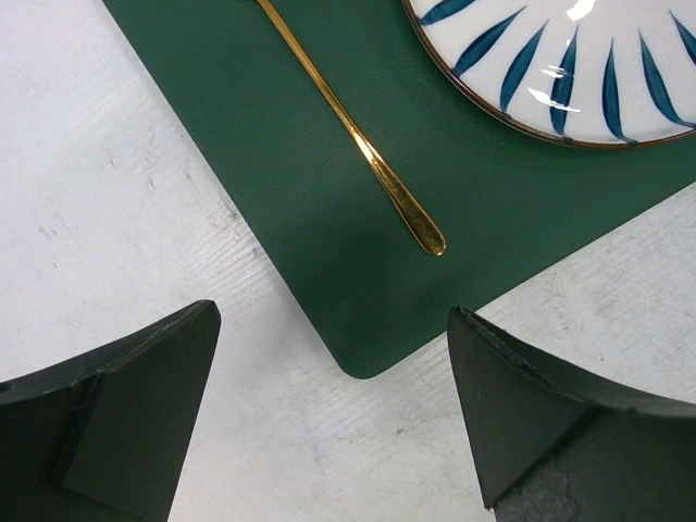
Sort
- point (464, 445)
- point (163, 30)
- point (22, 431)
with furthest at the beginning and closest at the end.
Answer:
point (464, 445) > point (163, 30) > point (22, 431)

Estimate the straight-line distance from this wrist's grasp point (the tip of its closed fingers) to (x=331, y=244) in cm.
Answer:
7.2

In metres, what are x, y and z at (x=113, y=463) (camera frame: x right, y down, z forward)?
(-0.047, 0.040, 0.086)

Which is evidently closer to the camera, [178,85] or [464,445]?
[178,85]

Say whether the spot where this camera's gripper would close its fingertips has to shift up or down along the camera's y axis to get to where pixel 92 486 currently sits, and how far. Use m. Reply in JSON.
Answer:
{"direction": "down", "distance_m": 0.024}

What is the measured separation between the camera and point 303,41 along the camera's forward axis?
20.4 centimetres

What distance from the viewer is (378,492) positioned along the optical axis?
236 millimetres

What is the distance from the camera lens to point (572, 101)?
7.74 inches

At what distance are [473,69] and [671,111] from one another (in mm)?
94

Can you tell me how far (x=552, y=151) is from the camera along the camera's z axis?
0.208m

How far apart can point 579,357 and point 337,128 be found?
172 mm

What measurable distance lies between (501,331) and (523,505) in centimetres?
4.4

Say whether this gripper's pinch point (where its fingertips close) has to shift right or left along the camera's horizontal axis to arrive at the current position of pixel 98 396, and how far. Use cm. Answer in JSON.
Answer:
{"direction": "left", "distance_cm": 4.2}

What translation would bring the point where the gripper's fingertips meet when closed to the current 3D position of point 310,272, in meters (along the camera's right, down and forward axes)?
(-0.013, -0.014, 0.068)

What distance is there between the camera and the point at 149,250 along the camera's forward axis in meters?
0.221

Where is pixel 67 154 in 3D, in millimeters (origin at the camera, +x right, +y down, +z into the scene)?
(-142, -57, 216)

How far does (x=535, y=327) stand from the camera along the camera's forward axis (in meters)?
0.222

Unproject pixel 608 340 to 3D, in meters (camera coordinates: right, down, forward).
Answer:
(0.138, 0.039, 0.222)

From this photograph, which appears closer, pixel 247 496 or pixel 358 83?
pixel 358 83

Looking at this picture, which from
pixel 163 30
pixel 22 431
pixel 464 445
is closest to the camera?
pixel 22 431

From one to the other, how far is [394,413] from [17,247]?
21.8 centimetres

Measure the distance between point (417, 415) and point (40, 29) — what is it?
0.273 meters

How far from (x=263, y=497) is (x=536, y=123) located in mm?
241

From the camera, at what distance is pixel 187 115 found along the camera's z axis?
0.209 meters

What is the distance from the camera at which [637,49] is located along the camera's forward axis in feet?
0.641

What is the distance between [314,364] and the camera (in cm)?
22.7

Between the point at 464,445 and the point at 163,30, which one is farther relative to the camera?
the point at 464,445
